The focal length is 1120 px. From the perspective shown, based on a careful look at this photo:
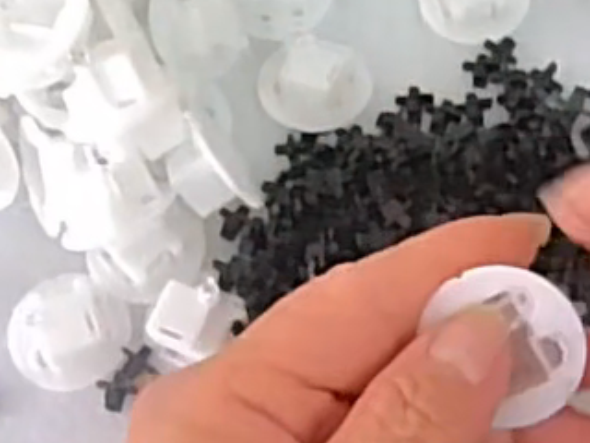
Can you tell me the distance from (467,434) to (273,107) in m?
0.146

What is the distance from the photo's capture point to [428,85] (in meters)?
0.328

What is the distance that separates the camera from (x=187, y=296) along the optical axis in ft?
0.983

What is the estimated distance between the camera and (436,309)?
0.719ft

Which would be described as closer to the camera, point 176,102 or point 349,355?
point 349,355

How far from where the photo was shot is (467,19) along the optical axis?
0.331 meters

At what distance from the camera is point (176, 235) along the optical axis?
0.310 m

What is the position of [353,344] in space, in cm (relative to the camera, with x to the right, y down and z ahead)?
(1.1, 2.4, 21.5)

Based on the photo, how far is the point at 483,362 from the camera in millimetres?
212

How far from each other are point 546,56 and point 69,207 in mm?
144

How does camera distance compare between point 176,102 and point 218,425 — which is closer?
point 218,425

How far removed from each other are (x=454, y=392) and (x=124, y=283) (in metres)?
0.129

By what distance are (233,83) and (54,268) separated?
7.4cm

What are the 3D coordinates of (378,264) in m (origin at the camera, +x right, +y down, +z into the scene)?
(0.017, 0.009, 0.221)

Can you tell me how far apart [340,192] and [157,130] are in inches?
2.06

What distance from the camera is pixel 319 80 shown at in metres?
0.313

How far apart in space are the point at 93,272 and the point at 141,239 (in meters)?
0.019

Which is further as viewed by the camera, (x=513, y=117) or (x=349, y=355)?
(x=513, y=117)

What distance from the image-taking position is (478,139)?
318 mm

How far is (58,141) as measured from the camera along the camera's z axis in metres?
0.307

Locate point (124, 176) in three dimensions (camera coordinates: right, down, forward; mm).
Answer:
(-44, -12, 298)
